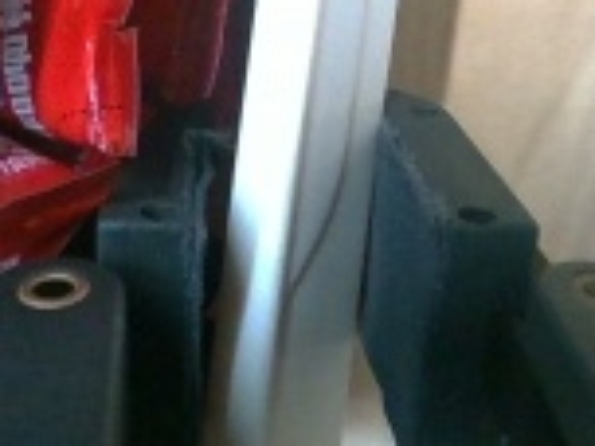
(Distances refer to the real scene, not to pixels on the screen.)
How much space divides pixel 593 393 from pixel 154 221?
0.038 meters

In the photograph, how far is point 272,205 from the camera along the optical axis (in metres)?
0.082

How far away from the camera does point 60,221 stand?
9.1 cm

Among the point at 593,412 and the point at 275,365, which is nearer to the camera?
the point at 593,412

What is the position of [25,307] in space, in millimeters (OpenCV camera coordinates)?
(-23, 7, 70)

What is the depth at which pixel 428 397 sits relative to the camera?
0.258ft

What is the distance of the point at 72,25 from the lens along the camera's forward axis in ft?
0.272

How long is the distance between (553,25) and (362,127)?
1.92 inches

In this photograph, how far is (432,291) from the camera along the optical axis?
7.5cm

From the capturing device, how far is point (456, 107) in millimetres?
132

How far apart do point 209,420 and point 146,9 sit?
4.4cm

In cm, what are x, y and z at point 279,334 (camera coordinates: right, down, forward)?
(-0.2, 1.1, 8.4)

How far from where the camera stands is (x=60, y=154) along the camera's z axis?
0.297ft

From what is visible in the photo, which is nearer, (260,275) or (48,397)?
(48,397)

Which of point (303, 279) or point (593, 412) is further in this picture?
point (303, 279)

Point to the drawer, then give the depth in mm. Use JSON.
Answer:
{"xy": [311, 56], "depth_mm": 80}

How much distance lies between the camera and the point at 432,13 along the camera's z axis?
0.437 ft

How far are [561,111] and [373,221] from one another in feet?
0.153
